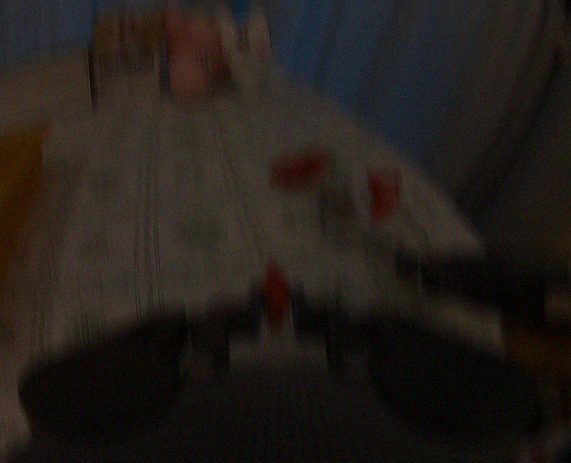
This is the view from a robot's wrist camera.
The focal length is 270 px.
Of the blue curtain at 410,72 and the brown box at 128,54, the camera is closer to the brown box.
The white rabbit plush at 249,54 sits 0.43 metres from the camera.
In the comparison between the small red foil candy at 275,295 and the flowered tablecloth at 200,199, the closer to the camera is the small red foil candy.
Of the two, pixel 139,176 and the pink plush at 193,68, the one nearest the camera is pixel 139,176.
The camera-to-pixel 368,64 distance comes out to 0.71 metres.
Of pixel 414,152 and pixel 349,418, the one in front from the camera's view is pixel 349,418.
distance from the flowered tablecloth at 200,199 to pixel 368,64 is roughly 0.76 metres
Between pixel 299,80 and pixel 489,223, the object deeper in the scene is pixel 489,223.
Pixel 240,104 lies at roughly 0.46 metres from the camera.
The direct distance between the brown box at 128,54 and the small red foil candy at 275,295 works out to 0.49 metres.
